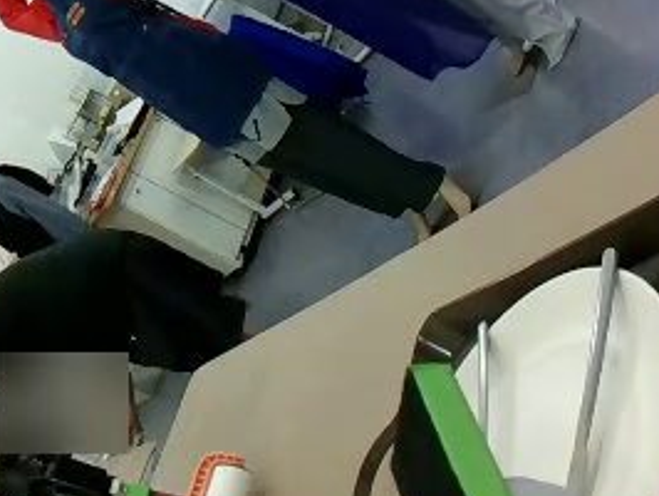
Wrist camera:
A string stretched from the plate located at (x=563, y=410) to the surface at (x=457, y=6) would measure 6.7 feet.
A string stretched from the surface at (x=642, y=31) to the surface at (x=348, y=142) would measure 3.1 feet.
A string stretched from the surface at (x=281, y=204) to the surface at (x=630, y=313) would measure 14.1 feet.
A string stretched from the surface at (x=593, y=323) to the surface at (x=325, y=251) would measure 11.0 feet.
